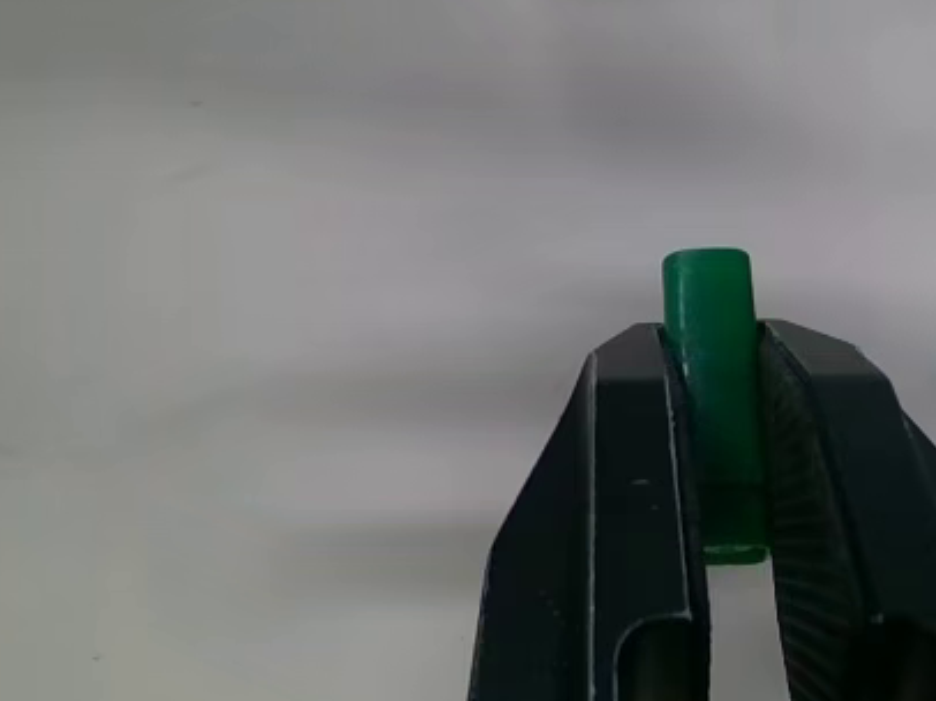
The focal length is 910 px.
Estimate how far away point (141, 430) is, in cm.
17.1
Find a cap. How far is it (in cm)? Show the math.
Position in the image: (715, 393)
Endpoints: (701, 250), (744, 563)
Span in the image = sqrt((744 - 701)^2 + (563 - 250)^2) = 316 px
Actual span: about 3.4 cm
Depth = focal length * actual span / span in the image = 910 * 3.4 / 316 = 9.8 cm
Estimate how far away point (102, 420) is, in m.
0.17
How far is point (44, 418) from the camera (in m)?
0.17
